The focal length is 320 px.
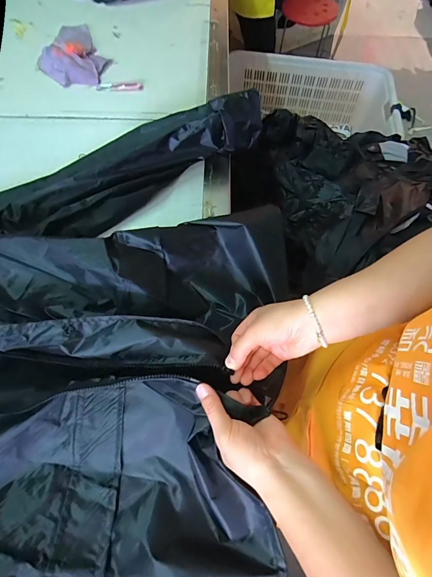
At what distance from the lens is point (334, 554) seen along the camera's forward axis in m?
0.263

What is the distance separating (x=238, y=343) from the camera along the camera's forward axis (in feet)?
1.163

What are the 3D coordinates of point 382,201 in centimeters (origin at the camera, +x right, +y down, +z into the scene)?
(46.3, -24.4, 86.7)

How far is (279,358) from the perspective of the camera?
1.289 ft

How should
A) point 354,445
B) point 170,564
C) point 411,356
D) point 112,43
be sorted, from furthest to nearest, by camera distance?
point 112,43 > point 170,564 > point 354,445 > point 411,356

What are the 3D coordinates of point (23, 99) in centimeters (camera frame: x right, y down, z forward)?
(-41.6, -40.8, 68.6)

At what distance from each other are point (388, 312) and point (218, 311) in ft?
0.733

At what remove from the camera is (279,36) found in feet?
5.987

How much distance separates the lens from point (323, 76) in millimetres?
1465

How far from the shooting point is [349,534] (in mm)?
272

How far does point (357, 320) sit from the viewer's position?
32.5 centimetres

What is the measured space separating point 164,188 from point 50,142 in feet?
0.919

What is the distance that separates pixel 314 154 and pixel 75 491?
39.59 inches

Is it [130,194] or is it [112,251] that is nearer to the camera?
[112,251]

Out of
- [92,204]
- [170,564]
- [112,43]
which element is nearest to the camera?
[170,564]

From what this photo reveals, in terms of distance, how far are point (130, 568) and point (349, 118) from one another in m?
1.933

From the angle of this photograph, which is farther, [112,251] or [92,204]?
[92,204]

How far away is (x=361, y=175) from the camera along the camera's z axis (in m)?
0.919

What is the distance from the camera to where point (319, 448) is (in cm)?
36.9

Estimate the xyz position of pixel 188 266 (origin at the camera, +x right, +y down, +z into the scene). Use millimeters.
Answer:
(-40, -34, 472)

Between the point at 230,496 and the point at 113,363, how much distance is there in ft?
0.645

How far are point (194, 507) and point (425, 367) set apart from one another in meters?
0.310

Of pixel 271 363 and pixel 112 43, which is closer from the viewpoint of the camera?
pixel 271 363
